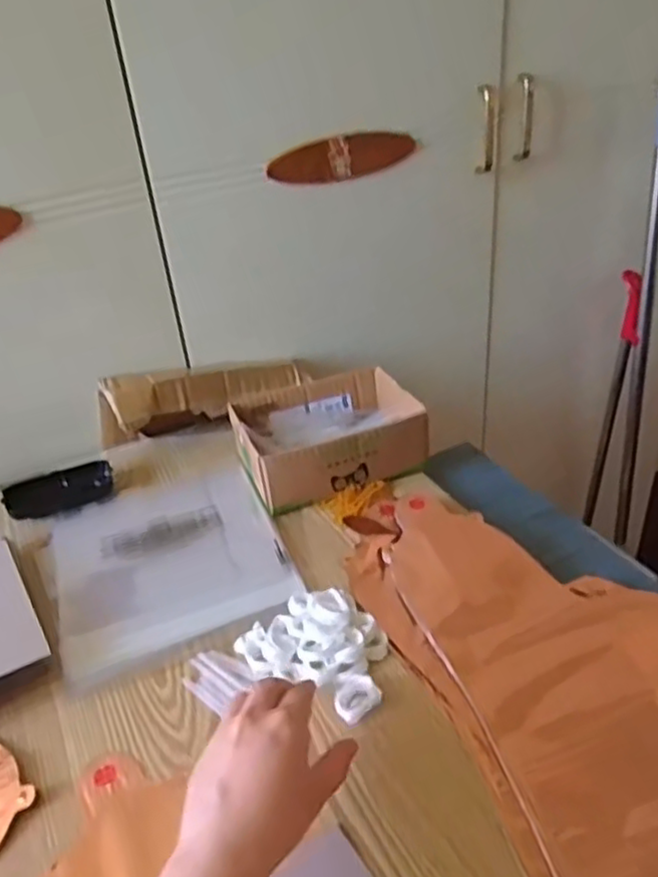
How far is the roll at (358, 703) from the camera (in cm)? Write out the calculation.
Opposite edges: (351, 673), (351, 726)
Physical span ≈ 3.9 cm
Span in pixels = 726 - 673 = 53 px
Focal length ≈ 690 px
Distance = focal length × physical span / span in pixels = 690 × 3.9 / 53 = 50.8 cm
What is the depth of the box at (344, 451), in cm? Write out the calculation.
Opposite edges: (243, 464), (426, 409)
Physical span ≈ 20.4 cm
Span in pixels = √((426 - 243)² + (464 - 409)²) = 191 px
Distance = focal length × physical span / span in pixels = 690 × 20.4 / 191 = 73.7 cm
